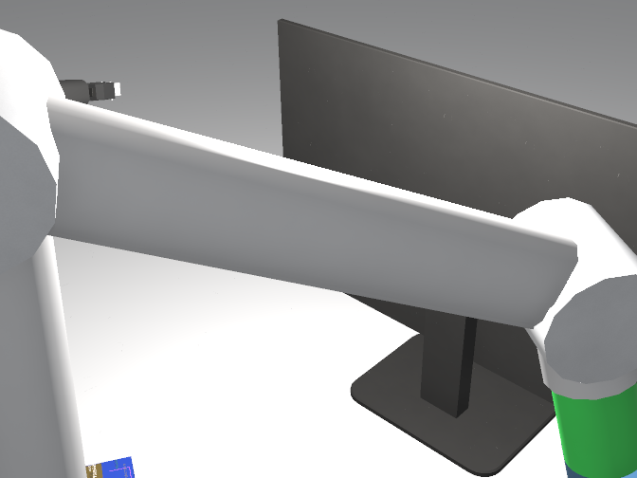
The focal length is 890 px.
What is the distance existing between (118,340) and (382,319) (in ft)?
1.23

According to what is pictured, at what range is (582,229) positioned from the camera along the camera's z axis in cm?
61.3

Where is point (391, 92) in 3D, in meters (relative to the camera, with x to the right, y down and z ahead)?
(0.079, -0.161, 0.979)

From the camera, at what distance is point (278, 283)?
1.35 meters

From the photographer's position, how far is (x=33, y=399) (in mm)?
473

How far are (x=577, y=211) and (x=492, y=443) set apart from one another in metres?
0.50

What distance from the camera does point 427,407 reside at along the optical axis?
110.8cm

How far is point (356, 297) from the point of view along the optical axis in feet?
3.84

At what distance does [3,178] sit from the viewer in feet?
1.25

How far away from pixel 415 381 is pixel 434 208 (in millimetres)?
646

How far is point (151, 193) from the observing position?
1.425 ft

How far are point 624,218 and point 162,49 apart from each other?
156.0 centimetres

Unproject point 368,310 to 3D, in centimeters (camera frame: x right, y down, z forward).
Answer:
(7.2, 10.3, 128.9)

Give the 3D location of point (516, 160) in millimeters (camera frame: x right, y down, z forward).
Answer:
(198, -78, 901)

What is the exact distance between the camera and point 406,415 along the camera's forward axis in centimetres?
109.6

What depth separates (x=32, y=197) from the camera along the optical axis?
0.39m
